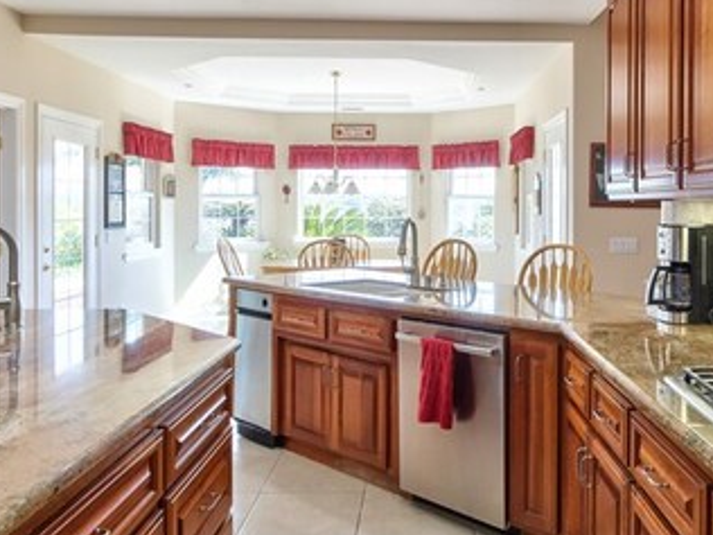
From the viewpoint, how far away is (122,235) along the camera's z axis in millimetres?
6982

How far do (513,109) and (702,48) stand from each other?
20.5 feet

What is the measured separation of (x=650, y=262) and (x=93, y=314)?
3.80 meters

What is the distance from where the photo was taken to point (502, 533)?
2806 millimetres

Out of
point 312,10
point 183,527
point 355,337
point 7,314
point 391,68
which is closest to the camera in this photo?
point 183,527

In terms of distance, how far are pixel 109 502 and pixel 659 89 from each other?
182 cm

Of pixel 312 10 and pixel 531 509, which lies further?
pixel 312 10

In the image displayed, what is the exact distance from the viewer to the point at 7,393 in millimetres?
1653

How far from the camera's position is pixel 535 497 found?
8.49ft

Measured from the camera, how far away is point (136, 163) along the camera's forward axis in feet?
24.4

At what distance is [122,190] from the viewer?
6916mm

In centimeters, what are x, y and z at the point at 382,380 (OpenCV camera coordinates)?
(13, 50, 321)

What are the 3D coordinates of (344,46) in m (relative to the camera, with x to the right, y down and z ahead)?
(-0.08, -1.63, 5.11)

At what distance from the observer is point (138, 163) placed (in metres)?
7.51

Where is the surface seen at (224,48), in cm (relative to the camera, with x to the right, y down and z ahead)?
(-96, -165, 536)

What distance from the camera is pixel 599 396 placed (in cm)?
197

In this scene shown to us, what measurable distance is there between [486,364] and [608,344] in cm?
70

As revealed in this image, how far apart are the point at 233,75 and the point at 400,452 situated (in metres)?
5.57

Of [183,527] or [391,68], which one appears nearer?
[183,527]

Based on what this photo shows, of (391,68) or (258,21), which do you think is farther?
(391,68)

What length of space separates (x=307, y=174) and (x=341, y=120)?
2.67 feet

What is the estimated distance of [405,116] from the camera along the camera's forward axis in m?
8.81

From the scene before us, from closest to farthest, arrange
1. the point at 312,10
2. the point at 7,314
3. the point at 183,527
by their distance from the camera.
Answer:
the point at 183,527 → the point at 7,314 → the point at 312,10
